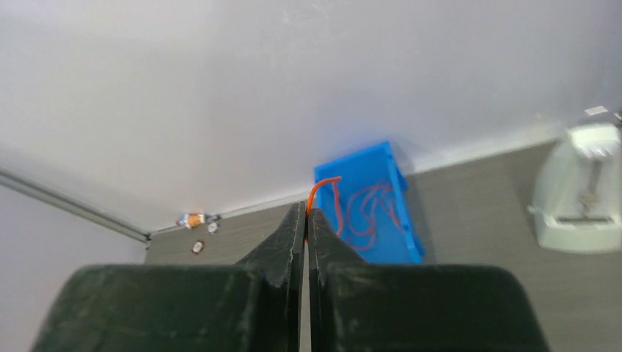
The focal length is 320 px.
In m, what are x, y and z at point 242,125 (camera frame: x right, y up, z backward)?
(-0.129, 0.094, -0.581)

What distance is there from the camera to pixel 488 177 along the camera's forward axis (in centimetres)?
56.3

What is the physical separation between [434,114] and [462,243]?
22.4 centimetres

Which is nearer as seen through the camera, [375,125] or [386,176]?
[375,125]

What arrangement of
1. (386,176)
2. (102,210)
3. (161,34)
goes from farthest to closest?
(102,210)
(386,176)
(161,34)

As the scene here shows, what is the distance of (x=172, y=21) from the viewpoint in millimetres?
419

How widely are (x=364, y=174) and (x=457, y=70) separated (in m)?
0.24

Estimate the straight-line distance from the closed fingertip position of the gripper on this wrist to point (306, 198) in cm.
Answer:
59.5

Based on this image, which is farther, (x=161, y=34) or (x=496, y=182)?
(x=496, y=182)

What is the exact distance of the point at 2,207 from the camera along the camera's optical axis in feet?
2.34

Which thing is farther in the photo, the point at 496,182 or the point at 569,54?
the point at 496,182

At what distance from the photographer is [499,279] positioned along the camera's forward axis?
3.4 cm

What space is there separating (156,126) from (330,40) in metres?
0.36

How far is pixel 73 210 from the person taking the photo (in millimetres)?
828

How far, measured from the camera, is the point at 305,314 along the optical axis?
108 mm

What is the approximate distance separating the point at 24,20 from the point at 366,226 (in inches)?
24.11

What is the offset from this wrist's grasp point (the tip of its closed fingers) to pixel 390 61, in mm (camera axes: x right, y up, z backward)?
(116, 185, -311)

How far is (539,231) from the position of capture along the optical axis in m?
0.46

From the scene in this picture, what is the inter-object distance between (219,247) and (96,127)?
14.89 inches

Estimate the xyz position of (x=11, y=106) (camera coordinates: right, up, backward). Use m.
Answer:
(-0.531, 0.124, -0.554)

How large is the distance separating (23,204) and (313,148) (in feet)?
2.34

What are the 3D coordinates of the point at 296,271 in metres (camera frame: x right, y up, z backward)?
(-0.004, -0.024, -0.079)

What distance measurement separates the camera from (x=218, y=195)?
788mm

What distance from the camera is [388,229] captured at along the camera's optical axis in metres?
0.60

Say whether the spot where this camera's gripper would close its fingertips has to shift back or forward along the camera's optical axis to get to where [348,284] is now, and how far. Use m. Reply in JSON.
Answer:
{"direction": "back", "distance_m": 0.116}

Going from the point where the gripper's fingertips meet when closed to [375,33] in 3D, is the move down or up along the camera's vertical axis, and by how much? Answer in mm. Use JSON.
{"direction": "up", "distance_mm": 210}

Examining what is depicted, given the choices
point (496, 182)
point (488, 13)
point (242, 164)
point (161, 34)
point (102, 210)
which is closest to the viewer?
point (488, 13)
